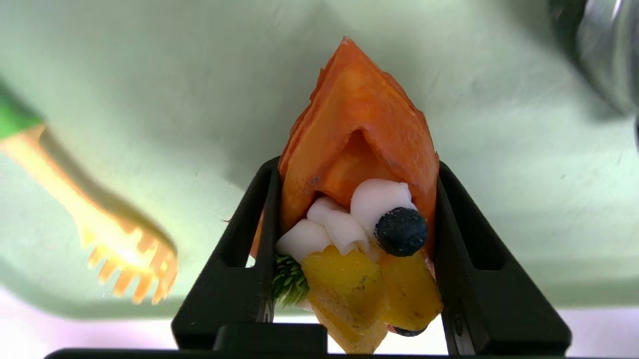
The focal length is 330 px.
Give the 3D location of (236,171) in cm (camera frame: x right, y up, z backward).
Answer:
(-3.7, 0.4, -14.0)

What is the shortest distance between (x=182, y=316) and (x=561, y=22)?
5.06 inches

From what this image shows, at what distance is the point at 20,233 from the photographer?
0.185 metres

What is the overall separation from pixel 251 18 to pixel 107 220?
11.6cm

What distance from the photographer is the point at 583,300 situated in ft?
0.535

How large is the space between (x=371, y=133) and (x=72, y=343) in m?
0.325

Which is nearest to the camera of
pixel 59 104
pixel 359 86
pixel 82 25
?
pixel 359 86

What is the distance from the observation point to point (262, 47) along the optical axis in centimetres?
10.8

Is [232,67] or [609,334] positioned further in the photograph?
[609,334]

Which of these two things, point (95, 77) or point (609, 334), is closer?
point (95, 77)

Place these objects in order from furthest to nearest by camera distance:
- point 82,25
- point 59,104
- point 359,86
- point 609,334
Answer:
point 609,334, point 59,104, point 82,25, point 359,86

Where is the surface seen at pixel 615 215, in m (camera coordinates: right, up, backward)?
(0.120, -0.014, -0.132)

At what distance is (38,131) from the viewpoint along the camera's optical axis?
131 millimetres

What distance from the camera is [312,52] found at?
107 millimetres

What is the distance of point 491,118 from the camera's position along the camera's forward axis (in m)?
0.114

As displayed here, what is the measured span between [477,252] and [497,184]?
49 mm

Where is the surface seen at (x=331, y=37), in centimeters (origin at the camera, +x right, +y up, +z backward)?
(0.3, 4.6, -10.4)

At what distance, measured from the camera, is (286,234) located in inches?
3.93

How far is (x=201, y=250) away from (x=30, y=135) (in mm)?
89

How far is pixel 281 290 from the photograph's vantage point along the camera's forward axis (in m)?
0.093

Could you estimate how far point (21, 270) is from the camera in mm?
205

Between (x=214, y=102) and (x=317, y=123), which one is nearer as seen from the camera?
(x=317, y=123)

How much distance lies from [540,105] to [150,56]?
13.7cm
